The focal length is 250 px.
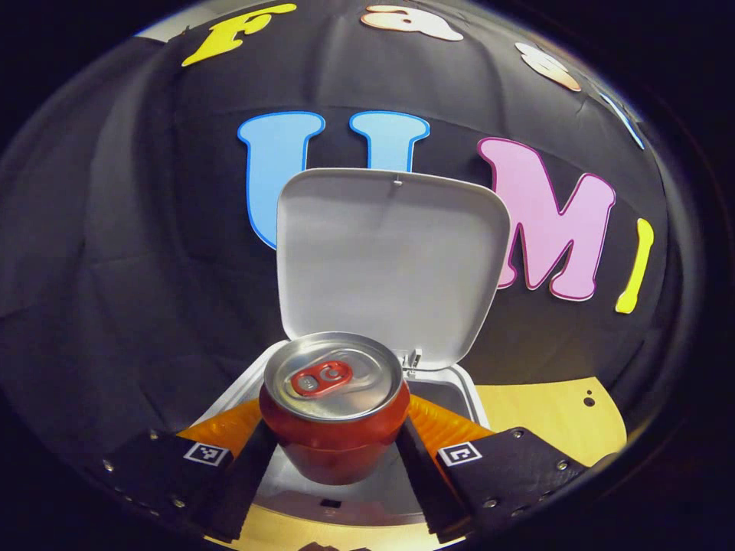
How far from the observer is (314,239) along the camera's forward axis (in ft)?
0.650

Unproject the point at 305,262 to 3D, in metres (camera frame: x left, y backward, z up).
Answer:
(0.053, -0.208, 0.013)

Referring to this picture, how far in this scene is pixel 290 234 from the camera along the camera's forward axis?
0.196m

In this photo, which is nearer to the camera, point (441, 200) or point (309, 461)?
point (309, 461)

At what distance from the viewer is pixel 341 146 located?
0.354m

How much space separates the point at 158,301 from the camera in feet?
1.537

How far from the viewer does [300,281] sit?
0.217m

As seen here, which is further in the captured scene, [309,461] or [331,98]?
[331,98]

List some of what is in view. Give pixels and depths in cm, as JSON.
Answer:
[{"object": "pop can", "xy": [334, 406], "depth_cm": 8.0}]

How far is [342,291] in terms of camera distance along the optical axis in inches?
8.68

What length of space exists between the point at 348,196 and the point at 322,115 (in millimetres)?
291

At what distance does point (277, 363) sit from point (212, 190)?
472mm

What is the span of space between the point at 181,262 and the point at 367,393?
1.994 ft

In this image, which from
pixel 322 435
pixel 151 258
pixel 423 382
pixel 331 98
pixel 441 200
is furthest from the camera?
pixel 151 258

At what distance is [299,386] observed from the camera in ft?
0.278

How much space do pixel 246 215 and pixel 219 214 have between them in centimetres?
6.9

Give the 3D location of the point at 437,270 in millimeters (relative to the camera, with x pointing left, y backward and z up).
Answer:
(-60, -204, 5)

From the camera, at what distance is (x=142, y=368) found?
0.442 meters
